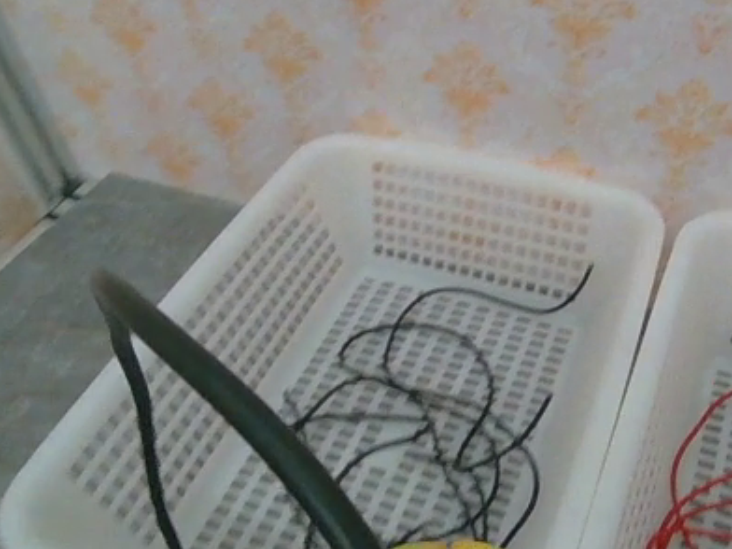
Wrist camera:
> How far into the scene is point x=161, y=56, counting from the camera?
Approx. 60.0 cm.
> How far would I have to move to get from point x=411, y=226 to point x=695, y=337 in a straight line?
Approx. 22.2 cm.
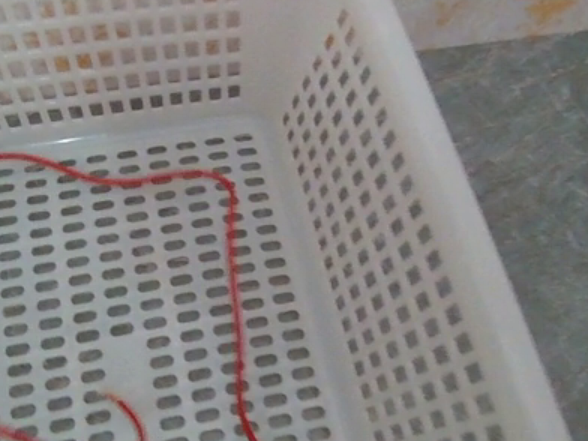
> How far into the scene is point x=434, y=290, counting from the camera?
Approx. 21.0 cm.
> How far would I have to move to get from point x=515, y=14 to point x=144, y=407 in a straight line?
Approx. 31.8 cm.
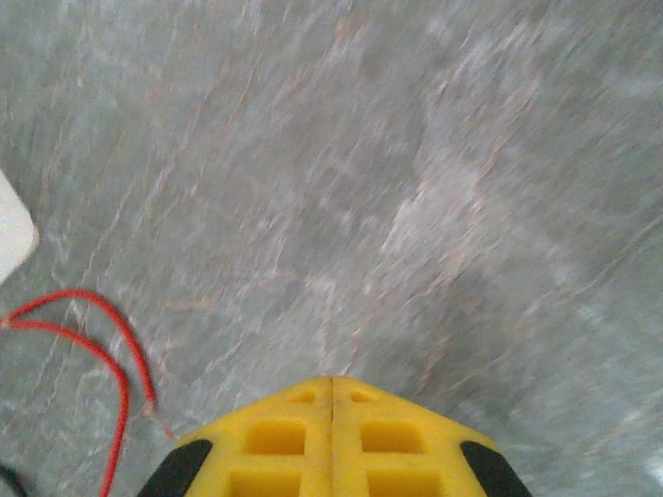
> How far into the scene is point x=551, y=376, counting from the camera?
Approx. 12.5 cm.
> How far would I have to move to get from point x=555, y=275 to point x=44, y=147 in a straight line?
Approx. 23.1 cm.
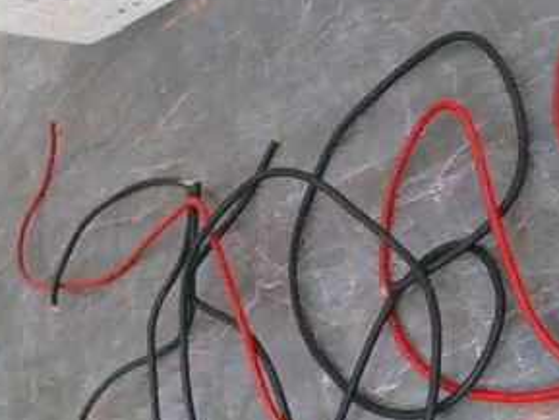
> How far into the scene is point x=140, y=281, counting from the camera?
Approx. 36.5 cm.
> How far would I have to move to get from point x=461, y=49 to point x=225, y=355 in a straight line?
Approx. 15.0 cm.
